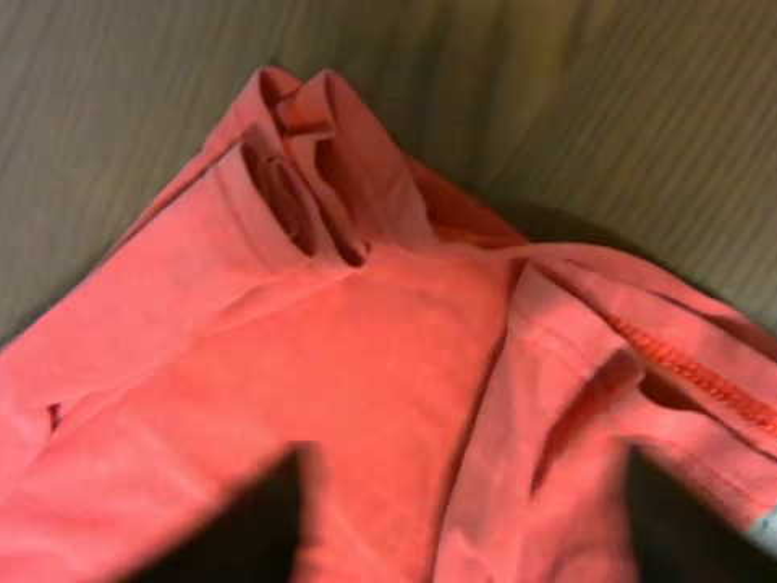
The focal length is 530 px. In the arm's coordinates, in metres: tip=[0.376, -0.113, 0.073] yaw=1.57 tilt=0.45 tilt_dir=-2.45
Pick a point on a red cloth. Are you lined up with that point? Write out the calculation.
Red cloth: at (319, 306)
Spot straight below the gripper: (532, 376)
Error right in the image ~ -0.080 m
Error up in the image ~ 0.019 m
Image right, in the arm's axes = (cos(yaw), sin(yaw)) = (cos(1.57), sin(1.57)) = (0.001, 1.000)
Image up, in the arm's axes = (-sin(yaw), cos(yaw)) = (-1.000, 0.001)
Move = error right * image right + error up * image up = -0.080 * (0.001, 1.000) + 0.019 * (-1.000, 0.001) = (-0.019, -0.080) m
Target = tip + move = (0.376, -0.113) + (-0.019, -0.080) = (0.357, -0.193) m
Length of the move = sqrt((-0.019)**2 + (-0.080)**2) = 0.082 m
Lined up (within 0.02 m)? 0.082 >= 0.02, so no
